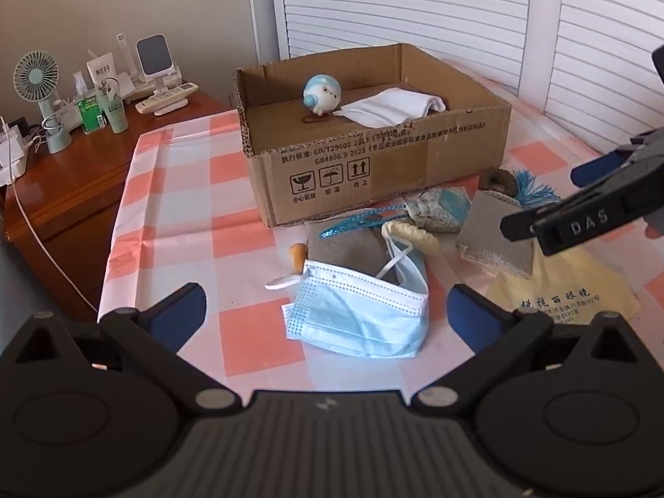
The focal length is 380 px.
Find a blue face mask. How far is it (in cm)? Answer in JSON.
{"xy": [361, 311], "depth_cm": 22.8}
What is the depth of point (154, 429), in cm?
4.6
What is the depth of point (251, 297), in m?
0.273
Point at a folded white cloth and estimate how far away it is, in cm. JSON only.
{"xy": [391, 106], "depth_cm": 44.7}
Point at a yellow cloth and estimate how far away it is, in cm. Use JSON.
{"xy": [564, 288], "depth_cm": 24.4}
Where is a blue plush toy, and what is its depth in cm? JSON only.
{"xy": [322, 94], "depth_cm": 43.7}
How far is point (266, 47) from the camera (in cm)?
105.3
